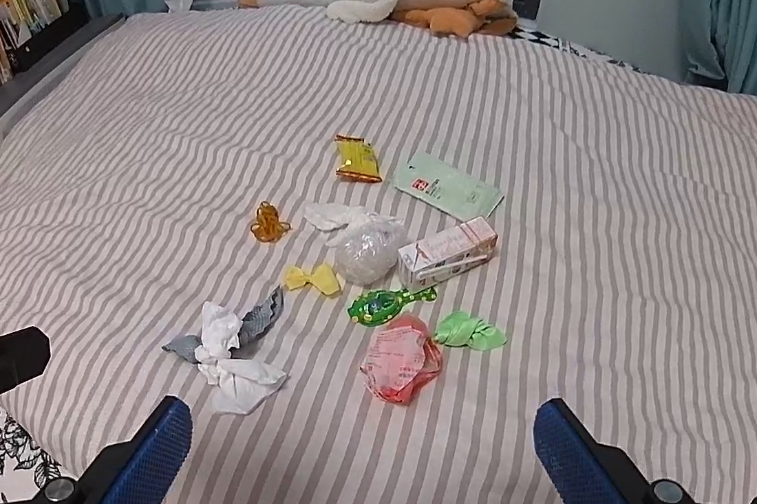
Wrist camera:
Question: In the real world, how wide is the small carton? Measure in mm.
Answer: In reality, the small carton is 54 millimeters wide.

Question: Ranking the yellow snack wrapper and the small carton by distance from the camera, which comes out farther?
Answer: In this photo, of the yellow snack wrapper and the small carton, the more distant one is the yellow snack wrapper.

